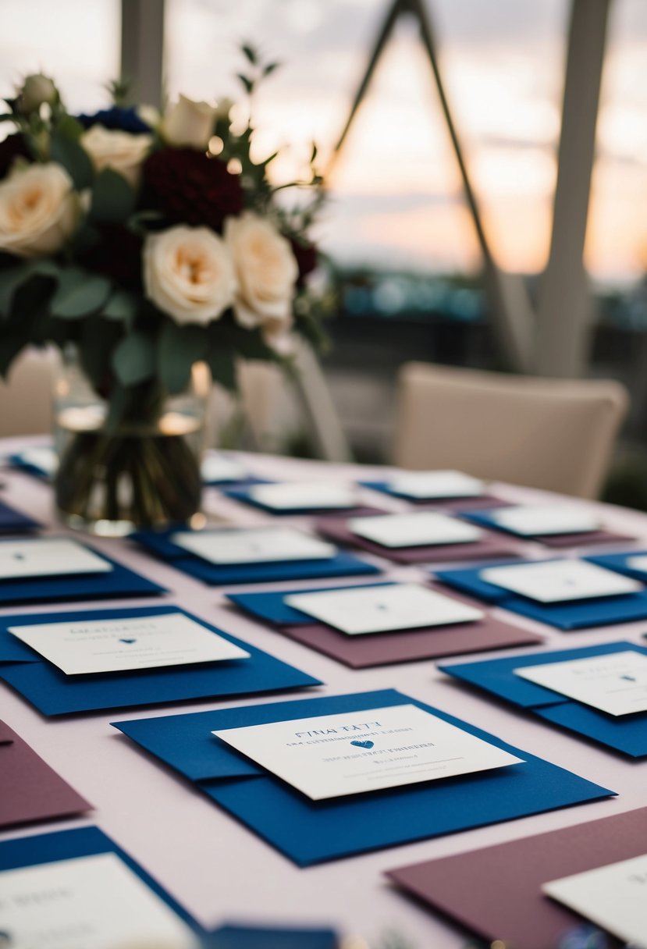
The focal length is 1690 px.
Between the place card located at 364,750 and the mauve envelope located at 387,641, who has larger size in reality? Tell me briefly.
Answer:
The mauve envelope, I'd say.
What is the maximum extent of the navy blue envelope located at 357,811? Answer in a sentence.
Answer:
It's about 21.6 centimeters long.
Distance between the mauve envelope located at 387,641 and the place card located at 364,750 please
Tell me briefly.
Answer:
Roughly 16.8 centimeters in a straight line.
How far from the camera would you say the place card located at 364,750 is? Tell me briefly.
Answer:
Somewhere near 76.5 centimeters.
